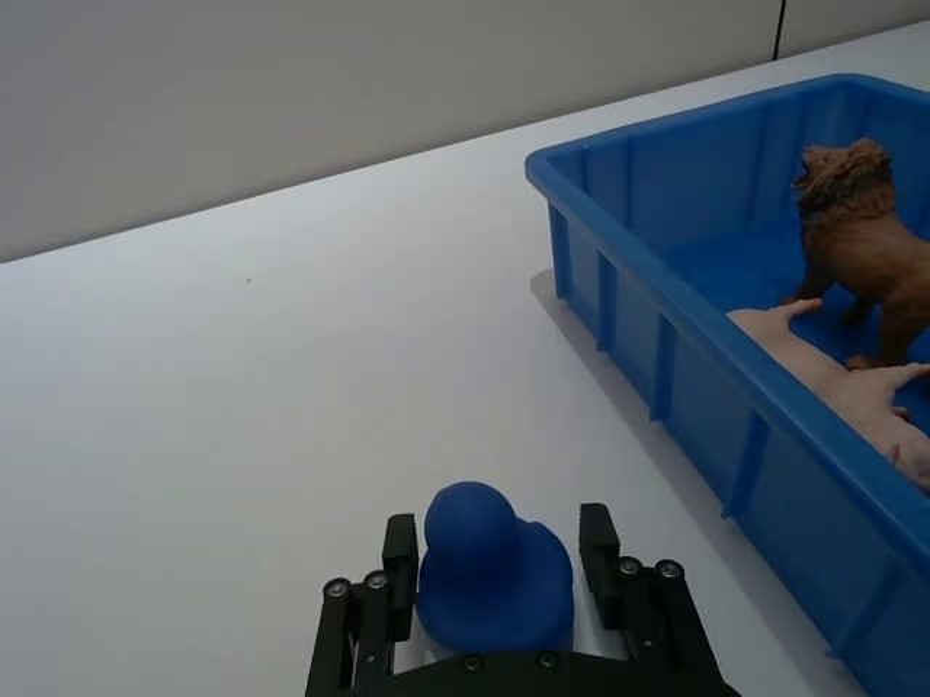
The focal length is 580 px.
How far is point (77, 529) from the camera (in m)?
0.215
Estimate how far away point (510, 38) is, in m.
0.440
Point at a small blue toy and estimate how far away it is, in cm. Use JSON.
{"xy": [494, 581], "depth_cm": 14.6}
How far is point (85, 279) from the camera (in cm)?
34.1
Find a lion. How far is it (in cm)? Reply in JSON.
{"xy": [859, 219], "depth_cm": 20.4}
